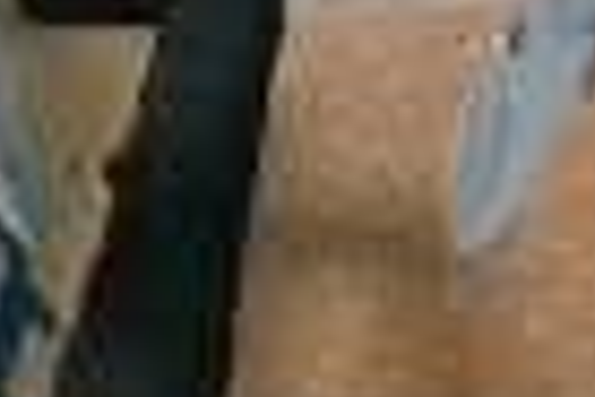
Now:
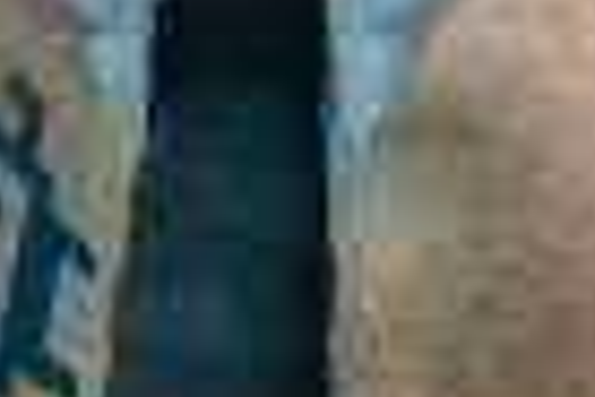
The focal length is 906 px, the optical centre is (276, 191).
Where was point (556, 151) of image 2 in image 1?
hidden
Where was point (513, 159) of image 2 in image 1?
hidden
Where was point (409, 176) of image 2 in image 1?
hidden
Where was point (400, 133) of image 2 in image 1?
hidden
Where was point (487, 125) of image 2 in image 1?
hidden
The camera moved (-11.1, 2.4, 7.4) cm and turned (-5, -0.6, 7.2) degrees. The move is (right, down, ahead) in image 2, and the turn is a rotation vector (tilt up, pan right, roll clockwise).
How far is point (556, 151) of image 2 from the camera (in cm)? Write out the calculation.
Same point in image 1: hidden, so can't triangulate
Depth by eye ≈ 28.6 cm
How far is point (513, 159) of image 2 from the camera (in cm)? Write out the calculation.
Same point in image 1: hidden, so can't triangulate
Depth by eye ≈ 28.9 cm
